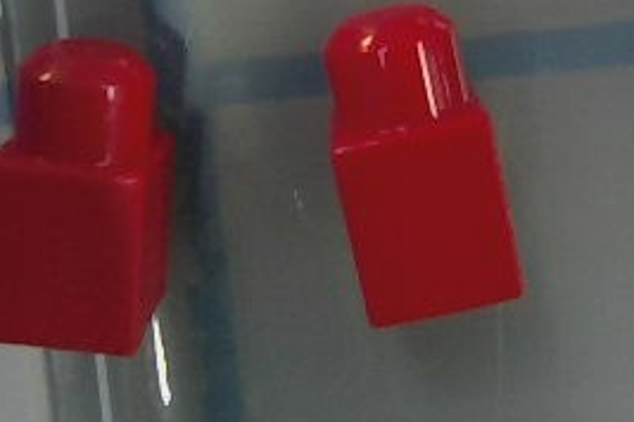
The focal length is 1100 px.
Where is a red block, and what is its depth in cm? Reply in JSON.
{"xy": [423, 176], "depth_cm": 20.4}
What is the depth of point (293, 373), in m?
0.254
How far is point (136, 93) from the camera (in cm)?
21.0
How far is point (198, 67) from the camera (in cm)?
23.7
